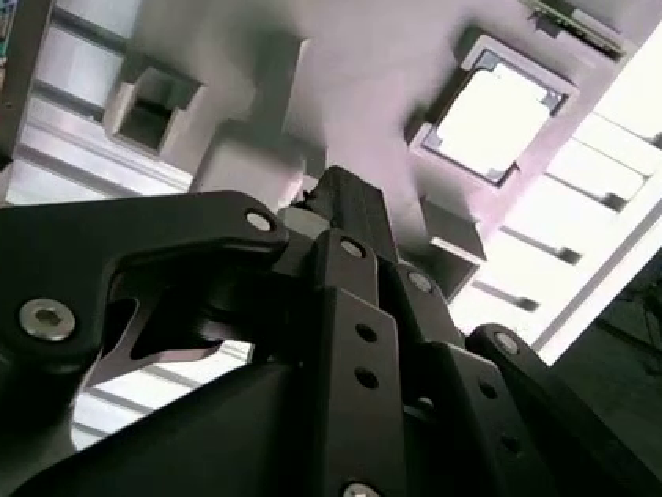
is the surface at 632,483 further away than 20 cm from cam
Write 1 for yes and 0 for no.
0
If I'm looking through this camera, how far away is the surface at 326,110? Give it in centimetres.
31.5 cm.
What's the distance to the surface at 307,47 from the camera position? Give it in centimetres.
29.8 cm.
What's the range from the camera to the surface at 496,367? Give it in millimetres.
108 mm.
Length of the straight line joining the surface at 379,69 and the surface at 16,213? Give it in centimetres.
24.2 cm.
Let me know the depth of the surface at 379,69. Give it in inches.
12.0 in.
